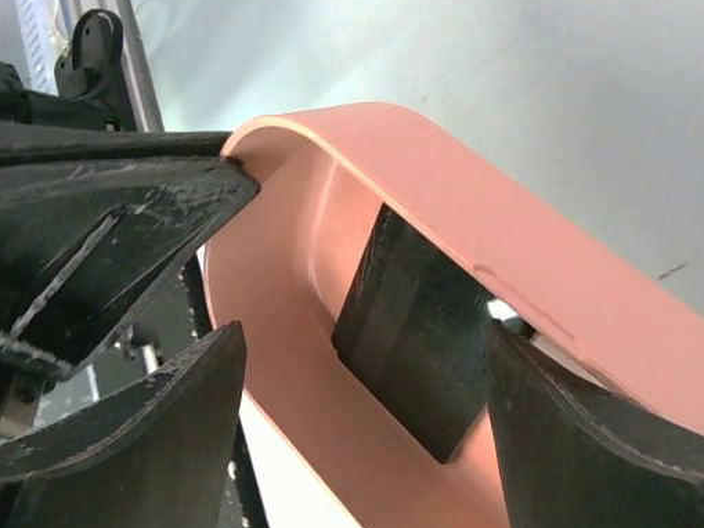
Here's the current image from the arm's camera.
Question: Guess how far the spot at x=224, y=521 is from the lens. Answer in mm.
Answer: approximately 342 mm

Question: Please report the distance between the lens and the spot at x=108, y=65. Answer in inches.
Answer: approximately 16.2 in

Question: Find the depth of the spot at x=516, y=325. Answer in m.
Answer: approximately 0.140 m

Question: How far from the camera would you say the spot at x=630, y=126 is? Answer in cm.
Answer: approximately 21.2 cm

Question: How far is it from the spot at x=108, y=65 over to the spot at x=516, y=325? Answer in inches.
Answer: approximately 14.7 in

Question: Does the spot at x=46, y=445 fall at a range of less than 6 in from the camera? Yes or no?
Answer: yes

